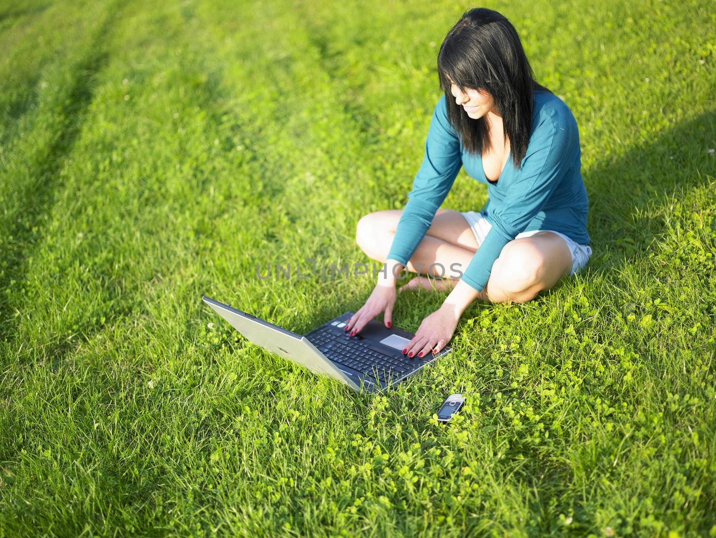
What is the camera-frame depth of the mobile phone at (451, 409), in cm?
243.9
